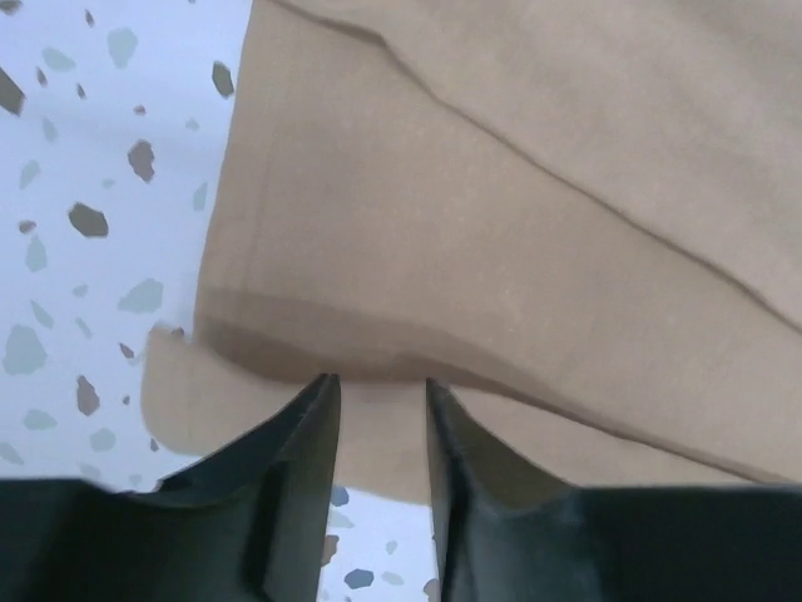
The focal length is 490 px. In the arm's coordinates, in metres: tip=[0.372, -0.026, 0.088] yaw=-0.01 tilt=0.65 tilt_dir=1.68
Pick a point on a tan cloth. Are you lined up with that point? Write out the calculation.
Tan cloth: pixel (394, 245)
Spot straight below the gripper: (403, 327)
Offset right in the image ≈ -0.003 m
Offset up in the image ≈ 0.037 m
Image right, in the arm's axes = (cos(yaw), sin(yaw)) = (cos(-0.01), sin(-0.01)) = (1.000, -0.010)
Image up, in the arm's axes = (-sin(yaw), cos(yaw)) = (0.010, 1.000)
Move = offset right × image right + offset up × image up = -0.003 × (1.000, -0.010) + 0.037 × (0.010, 1.000) = (-0.003, 0.037) m
Goal = tip + move = (0.372, -0.026) + (-0.003, 0.037) = (0.369, 0.011) m
Distance to move = √((-0.003)² + 0.037²) = 0.037 m
Lined up (within 0.02 m)? 0.037 ≥ 0.02, so no
